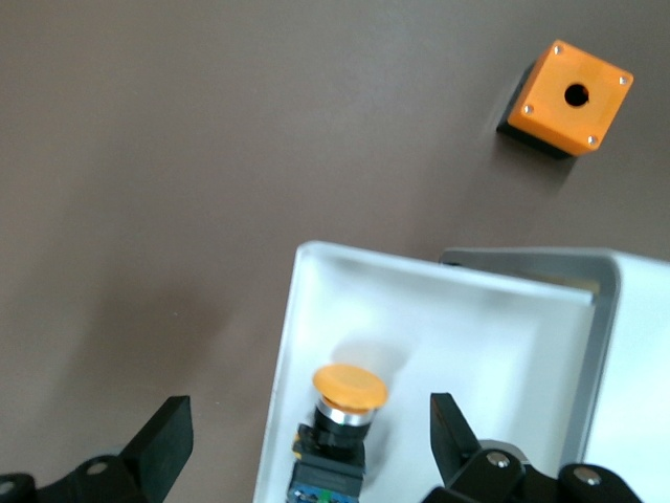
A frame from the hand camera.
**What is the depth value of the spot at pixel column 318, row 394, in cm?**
20.9 cm.

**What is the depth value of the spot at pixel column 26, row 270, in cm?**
44.3 cm.

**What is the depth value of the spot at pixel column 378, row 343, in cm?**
21.4 cm.

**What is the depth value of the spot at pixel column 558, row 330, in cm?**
19.6 cm.

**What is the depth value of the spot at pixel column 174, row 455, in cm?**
13.3 cm.

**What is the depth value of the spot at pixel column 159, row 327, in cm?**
44.1 cm.

